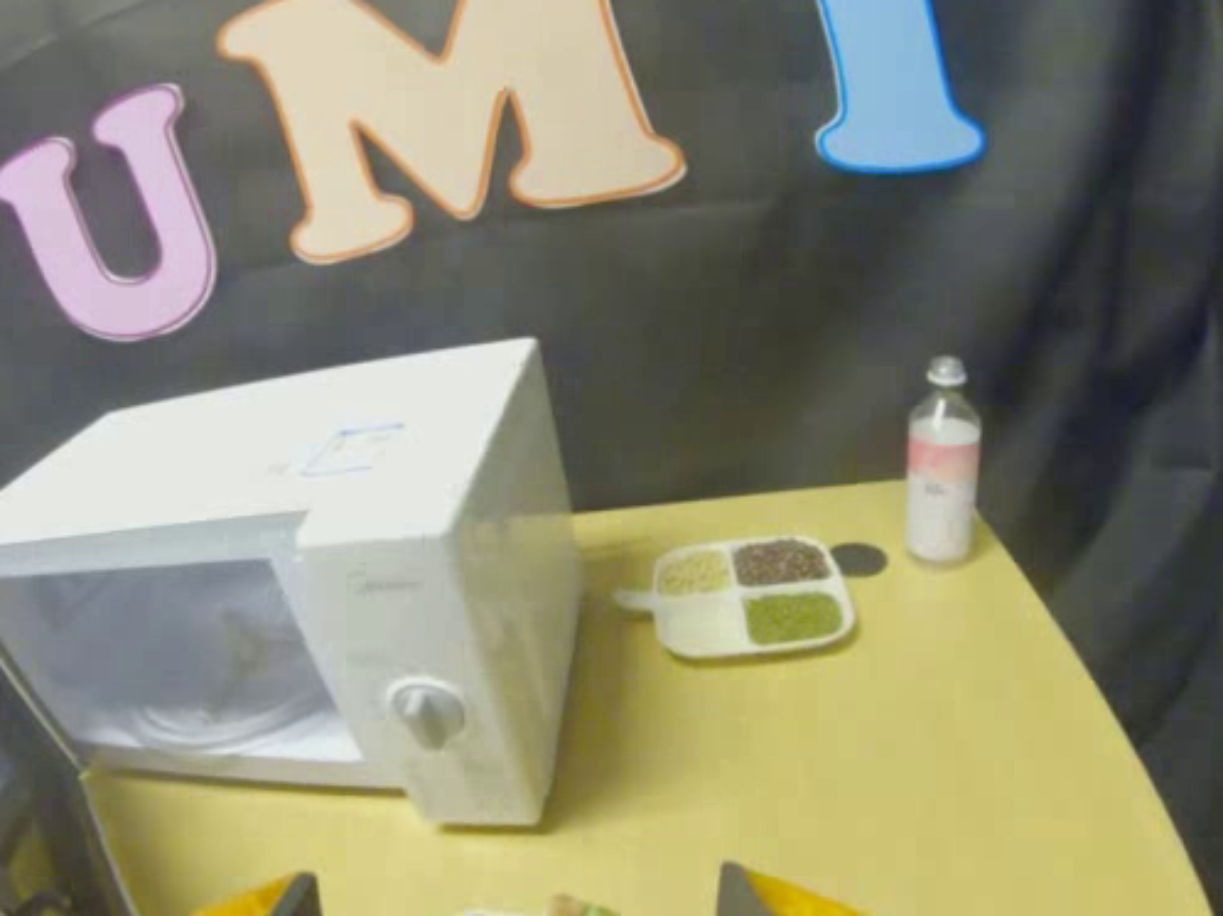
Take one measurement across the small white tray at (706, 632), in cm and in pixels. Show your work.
True size ≈ 17.6 cm
Edges: (623, 607), (848, 588)
Size in pixels = √((848 − 623)² + (607 − 588)²) = 226 px
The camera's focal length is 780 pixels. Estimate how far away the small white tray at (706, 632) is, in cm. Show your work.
Depth = focal length × true size / size in pixels = 780 × 17.6 / 226 = 60.7 cm
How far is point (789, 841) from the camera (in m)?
0.39
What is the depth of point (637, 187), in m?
0.57
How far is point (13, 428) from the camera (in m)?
0.82
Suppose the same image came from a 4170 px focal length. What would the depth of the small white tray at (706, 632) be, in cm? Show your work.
Depth = focal length × true size / size in pixels = 4170 × 17.6 / 226 = 324.7 cm
